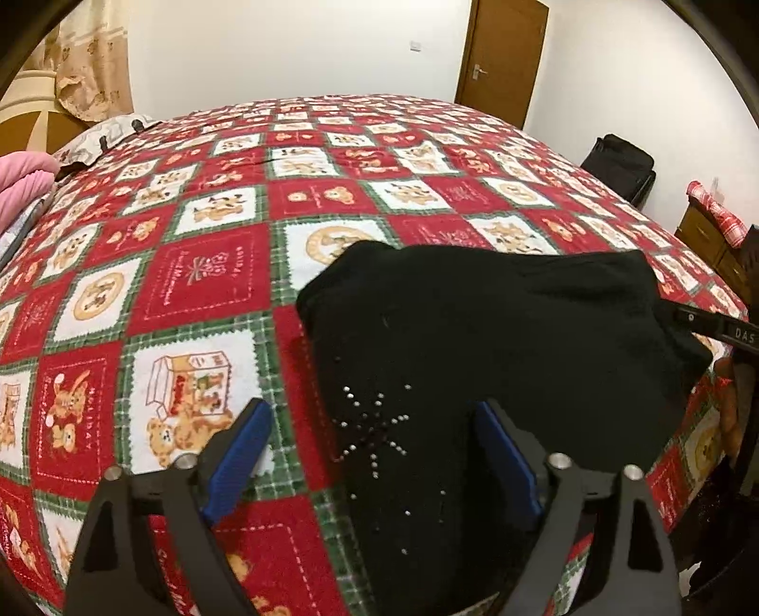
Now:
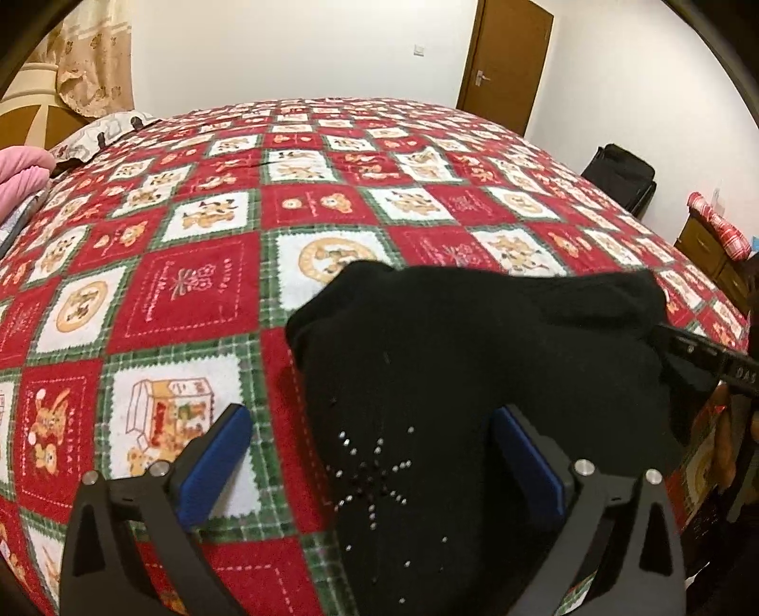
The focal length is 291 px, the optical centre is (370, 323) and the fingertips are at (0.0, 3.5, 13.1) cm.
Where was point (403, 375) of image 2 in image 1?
[403, 337]
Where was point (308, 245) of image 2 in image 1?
[314, 233]
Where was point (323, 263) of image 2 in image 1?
[329, 249]
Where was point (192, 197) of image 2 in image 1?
[200, 194]
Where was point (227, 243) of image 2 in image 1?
[238, 234]
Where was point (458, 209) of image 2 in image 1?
[454, 198]
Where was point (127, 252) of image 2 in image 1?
[141, 246]
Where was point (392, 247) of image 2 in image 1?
[392, 233]
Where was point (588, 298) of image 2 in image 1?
[577, 273]
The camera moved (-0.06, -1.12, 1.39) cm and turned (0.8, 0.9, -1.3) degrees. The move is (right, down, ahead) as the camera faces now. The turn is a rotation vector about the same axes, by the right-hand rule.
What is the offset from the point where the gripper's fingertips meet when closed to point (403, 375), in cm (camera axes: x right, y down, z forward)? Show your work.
Match in image 1: (403, 337)
Lens distortion: small
Corrected for the turn = (403, 337) rotated by (-0.8, -0.9, 1.3) degrees = (398, 342)
Parallax in y = 342 − 375 = -33 px
Pixels from centre = 342 − 323 = 19 px
Depth = (focal length × move down − pixels from centre × move ahead) ÷ parallax = (291 × (-1.12) − 19 × 1.39) ÷ (-33) = (-325.92 − 26.41) ÷ (-33) = -352.33 ÷ (-33) = 10.7 cm
Right of the camera = (x − centre x) × depth ÷ focal length = (403 − 370) × 10.7 ÷ 291 = 1.2 cm
Down from the camera = (y − centre y) × depth ÷ focal length = (375 − 323) × 10.7 ÷ 291 = 1.9 cm
Offset = (right, down, depth) − fingertips = (1.2, 1.9, 10.7) − (0.0, 3.5, 13.1) = (1.2, -1.6, -2.4) cm
Is that point where the fingertips would close? no
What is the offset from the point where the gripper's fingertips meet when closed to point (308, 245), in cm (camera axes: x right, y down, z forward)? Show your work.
Match in image 1: (314, 233)
Lens distortion: small
Corrected for the turn = (314, 233) rotated by (-0.8, -0.9, 1.3) degrees = (312, 236)
Parallax in y = 236 − 245 = -9 px, too small to triangulate
Depth ≈ 18.9 cm
Right of the camera ≈ -4.2 cm
Down from the camera ≈ -5.3 cm
Offset = (right, down, depth) − fingertips = (-4.2, -5.3, 18.9) − (0.0, 3.5, 13.1) = (-4.2, -8.8, 5.8) cm
Is that point where the fingertips would close? no
